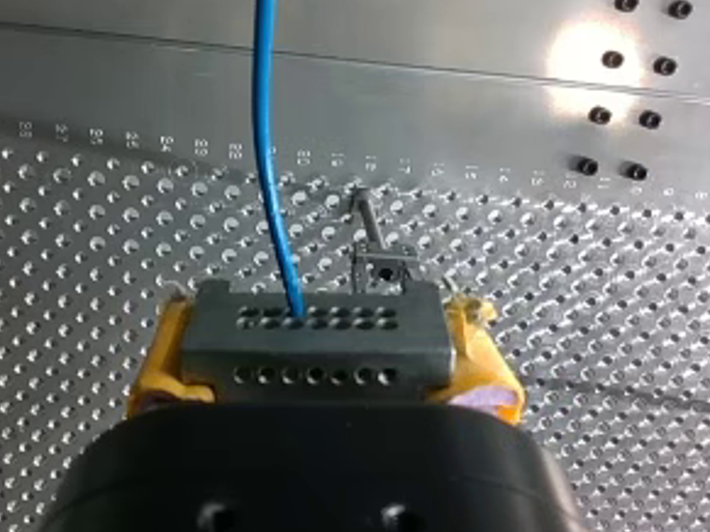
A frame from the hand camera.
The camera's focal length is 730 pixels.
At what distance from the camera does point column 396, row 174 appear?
18 inches
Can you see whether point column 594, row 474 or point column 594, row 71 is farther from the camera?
Point column 594, row 474
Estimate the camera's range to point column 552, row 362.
20 inches
